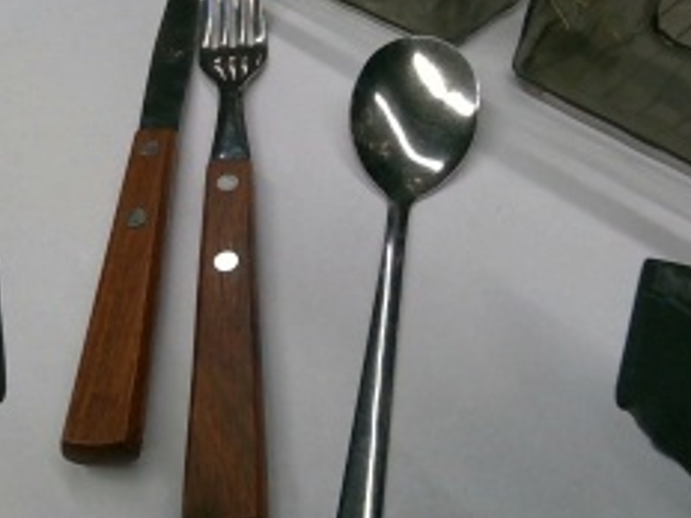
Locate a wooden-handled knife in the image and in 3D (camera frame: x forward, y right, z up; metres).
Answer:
[126, 284], at (0.147, -0.051, -0.006)

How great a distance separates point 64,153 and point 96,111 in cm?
2.0

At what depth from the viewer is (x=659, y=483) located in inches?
5.33

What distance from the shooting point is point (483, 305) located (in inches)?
6.27

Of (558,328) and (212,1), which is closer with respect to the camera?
(558,328)

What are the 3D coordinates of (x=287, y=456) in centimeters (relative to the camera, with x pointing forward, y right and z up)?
(13.5, -1.2, -4.1)

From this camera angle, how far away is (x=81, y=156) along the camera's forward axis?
18.7 centimetres

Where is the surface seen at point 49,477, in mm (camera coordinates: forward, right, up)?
(129, -62, -46)

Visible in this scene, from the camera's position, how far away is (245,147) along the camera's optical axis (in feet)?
0.602

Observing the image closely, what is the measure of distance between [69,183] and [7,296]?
4.1cm

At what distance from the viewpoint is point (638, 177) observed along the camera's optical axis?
18.6 cm

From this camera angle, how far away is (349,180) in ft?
0.601

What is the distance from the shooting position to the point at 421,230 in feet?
0.567

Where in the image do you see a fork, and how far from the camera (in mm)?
[224,317], 144 mm

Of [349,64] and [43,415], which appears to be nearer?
[43,415]

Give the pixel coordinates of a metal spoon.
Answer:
(394,227)

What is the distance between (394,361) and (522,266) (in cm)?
4.2

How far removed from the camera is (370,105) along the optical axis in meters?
0.183

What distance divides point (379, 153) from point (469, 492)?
3.52 inches
